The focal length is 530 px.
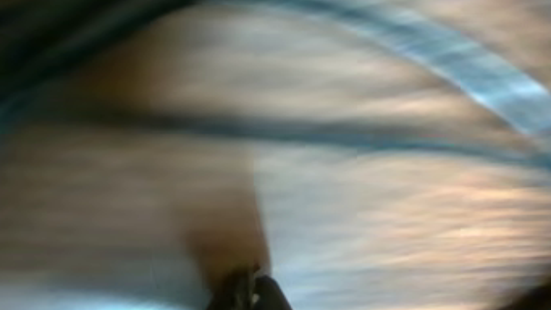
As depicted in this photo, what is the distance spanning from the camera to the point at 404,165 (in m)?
0.093

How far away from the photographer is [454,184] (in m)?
0.098

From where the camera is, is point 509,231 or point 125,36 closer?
point 125,36

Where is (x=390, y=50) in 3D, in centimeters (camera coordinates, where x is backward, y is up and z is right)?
(-8.2, 1.6, 1.8)

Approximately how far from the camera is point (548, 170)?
4.02 inches

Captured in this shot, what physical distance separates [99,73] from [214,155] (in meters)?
0.022

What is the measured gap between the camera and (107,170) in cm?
8.0

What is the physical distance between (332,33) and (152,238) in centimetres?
4.4

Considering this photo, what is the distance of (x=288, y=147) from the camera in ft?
0.281

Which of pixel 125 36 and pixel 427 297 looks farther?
pixel 427 297

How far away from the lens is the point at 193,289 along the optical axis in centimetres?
9.4

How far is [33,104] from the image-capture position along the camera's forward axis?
7.2 centimetres

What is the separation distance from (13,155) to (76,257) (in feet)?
0.067

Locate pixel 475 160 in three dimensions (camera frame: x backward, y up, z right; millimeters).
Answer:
(-96, -1, 36)

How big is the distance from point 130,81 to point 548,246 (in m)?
0.091

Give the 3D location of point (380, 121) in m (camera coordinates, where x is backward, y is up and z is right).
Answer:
(-0.088, 0.006, 0.017)

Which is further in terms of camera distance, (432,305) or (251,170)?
(432,305)

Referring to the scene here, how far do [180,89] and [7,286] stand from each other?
0.043 meters

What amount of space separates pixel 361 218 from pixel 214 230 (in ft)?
0.087

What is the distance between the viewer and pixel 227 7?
73 millimetres

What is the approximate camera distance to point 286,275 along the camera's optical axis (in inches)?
3.85
